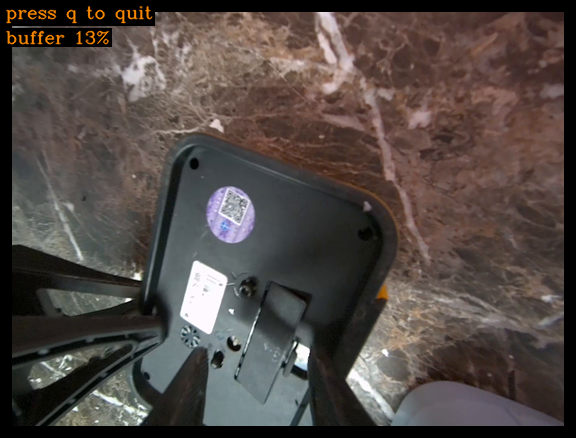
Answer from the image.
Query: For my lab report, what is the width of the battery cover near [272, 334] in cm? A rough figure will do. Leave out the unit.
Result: 2
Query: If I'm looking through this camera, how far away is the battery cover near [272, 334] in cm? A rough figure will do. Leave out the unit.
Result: 11
